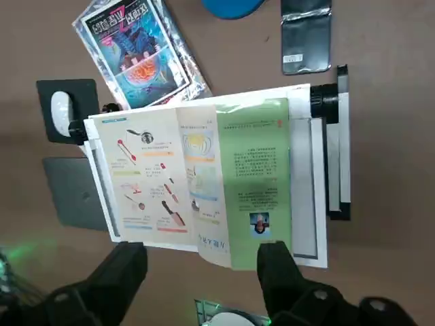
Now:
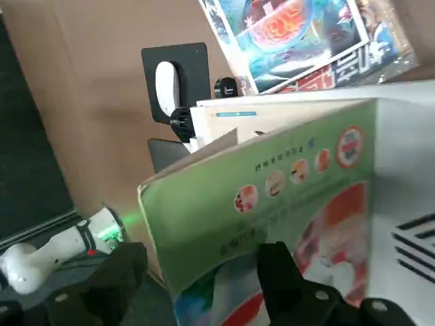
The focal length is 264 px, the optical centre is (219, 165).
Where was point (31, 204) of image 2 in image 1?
out of view
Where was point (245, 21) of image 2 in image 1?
[120, 67]
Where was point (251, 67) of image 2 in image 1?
[126, 96]
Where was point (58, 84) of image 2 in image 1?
out of view
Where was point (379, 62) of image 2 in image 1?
[196, 94]
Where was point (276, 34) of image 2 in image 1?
[141, 76]
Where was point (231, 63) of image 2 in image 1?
[113, 93]
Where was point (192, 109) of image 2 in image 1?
[85, 120]
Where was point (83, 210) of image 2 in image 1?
out of view
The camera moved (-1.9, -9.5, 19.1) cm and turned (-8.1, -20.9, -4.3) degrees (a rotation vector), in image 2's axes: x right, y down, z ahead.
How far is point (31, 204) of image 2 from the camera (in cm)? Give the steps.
Same point in image 1: out of view, so can't triangulate
Depth ≈ 150.0 cm
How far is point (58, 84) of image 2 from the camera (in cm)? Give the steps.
Same point in image 1: out of view, so can't triangulate
Depth ≈ 105.5 cm
